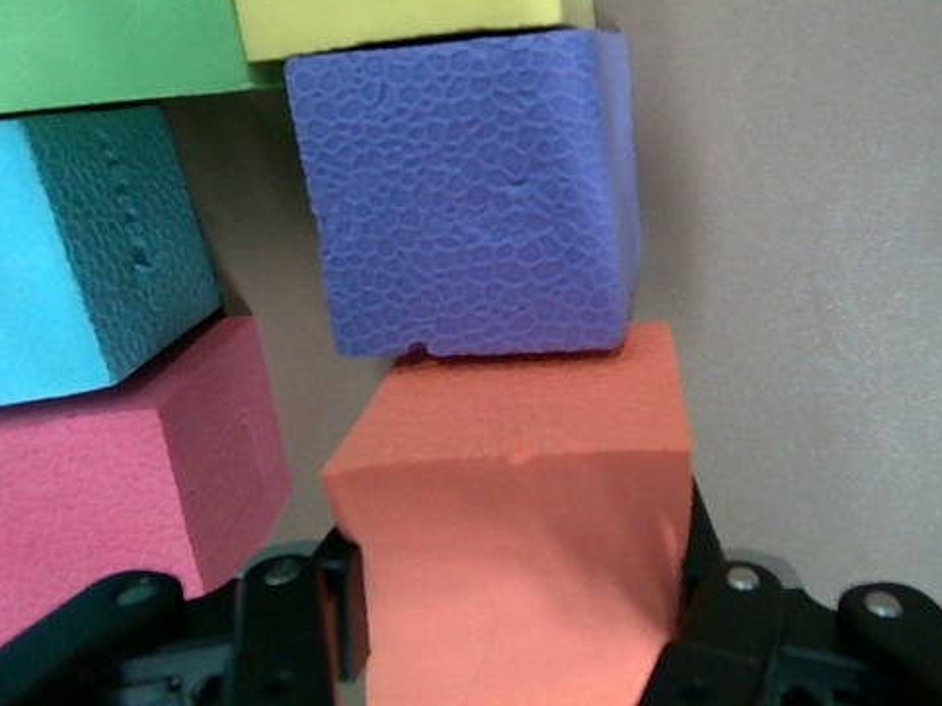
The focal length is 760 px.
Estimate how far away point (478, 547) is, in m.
0.113
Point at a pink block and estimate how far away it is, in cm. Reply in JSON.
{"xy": [158, 470], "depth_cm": 16.2}
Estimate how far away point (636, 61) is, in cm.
18.6
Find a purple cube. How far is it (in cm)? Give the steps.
Location: (471, 160)
Edge pixels: (456, 41), (474, 353)
Apparent size = sqrt((474 - 456)**2 + (353 - 41)**2) = 313 px
Real size ~ 5.8 cm
Depth = focal length * real size / apparent size = 760 * 5.8 / 313 = 14.1 cm
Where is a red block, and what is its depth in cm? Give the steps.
Location: (510, 492)
Edge pixels: (365, 559), (688, 505)
Apparent size = sqrt((688 - 365)**2 + (559 - 505)**2) = 327 px
Real size ~ 5.1 cm
Depth = focal length * real size / apparent size = 760 * 5.1 / 327 = 11.9 cm
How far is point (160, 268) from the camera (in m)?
0.186
